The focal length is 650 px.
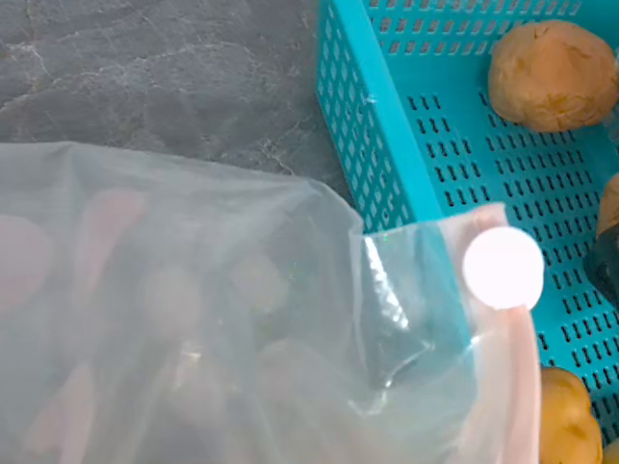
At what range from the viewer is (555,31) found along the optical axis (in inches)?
15.12

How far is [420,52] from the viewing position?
396 millimetres

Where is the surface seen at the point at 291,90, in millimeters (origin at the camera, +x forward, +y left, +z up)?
(375, 6, 70)

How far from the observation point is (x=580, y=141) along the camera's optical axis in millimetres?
426

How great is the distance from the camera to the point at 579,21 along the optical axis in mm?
418

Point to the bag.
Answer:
(18, 373)

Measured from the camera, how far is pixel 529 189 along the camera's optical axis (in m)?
0.40

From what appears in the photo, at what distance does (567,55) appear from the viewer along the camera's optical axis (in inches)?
14.88

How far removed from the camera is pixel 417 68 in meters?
0.40

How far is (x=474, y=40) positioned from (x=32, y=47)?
23.5 centimetres

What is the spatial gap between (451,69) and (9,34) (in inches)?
9.14

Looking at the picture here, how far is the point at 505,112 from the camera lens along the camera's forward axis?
397 mm

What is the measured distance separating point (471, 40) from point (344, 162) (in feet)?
0.40

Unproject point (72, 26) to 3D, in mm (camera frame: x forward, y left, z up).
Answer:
(352, 107, 88)

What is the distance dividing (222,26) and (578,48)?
0.666ft
